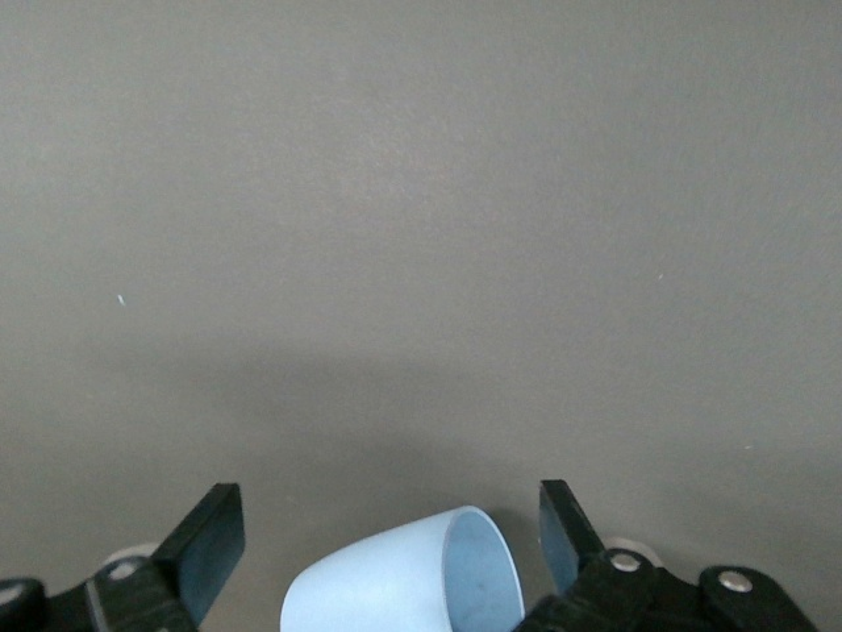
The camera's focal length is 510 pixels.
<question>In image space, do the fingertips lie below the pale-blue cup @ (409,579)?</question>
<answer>No</answer>
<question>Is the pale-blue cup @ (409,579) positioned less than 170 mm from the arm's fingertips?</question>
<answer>Yes</answer>
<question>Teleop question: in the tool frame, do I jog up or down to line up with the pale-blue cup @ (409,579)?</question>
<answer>Down</answer>
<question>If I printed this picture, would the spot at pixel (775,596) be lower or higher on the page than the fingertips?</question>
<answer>Lower</answer>
